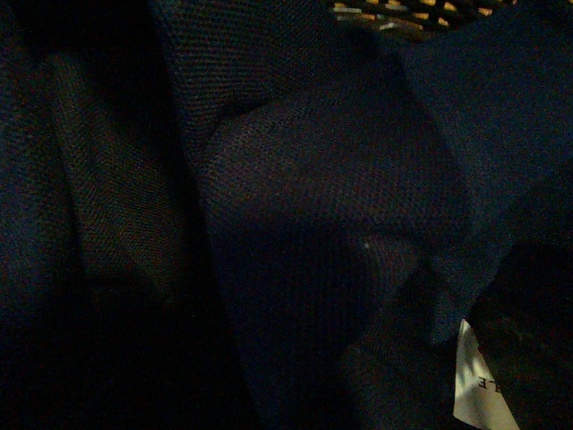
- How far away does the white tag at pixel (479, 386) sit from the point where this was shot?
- 92mm, roughly.
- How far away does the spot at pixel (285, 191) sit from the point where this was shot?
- 60mm, roughly.
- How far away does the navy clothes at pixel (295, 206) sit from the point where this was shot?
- 59mm, roughly.
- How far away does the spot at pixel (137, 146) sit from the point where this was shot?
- 89mm, roughly.
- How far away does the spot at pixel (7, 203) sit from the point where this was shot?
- 65mm, roughly.
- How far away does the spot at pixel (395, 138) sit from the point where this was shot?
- 63mm, roughly.
